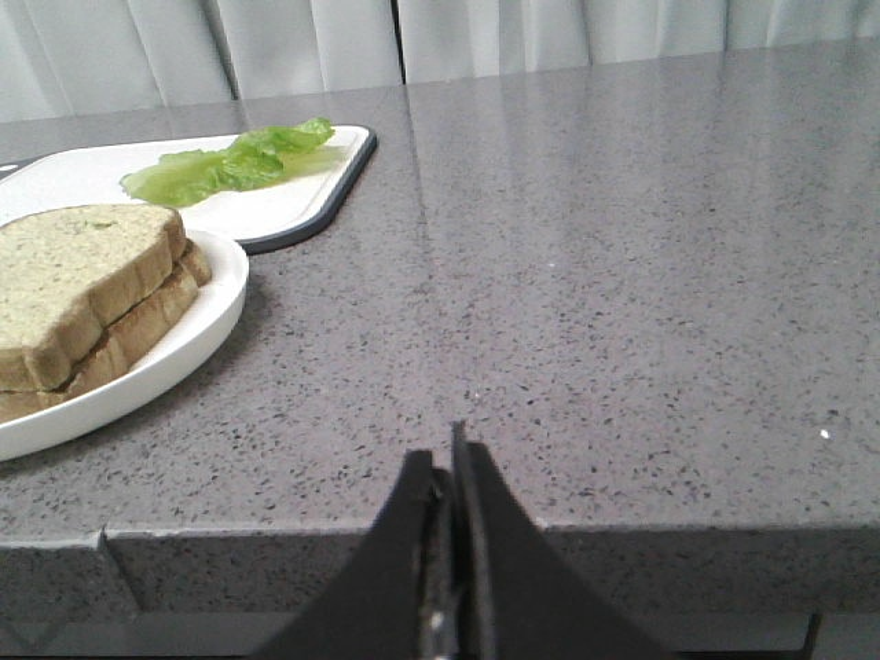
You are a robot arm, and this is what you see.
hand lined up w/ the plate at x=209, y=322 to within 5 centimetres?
No
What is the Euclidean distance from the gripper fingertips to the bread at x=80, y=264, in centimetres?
~25 centimetres
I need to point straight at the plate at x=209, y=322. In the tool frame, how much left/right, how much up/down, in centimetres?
10 centimetres left / 3 centimetres down
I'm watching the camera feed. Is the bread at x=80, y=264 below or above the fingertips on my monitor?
Above
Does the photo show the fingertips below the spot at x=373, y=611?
No
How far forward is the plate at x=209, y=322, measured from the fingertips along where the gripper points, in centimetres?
~16 centimetres
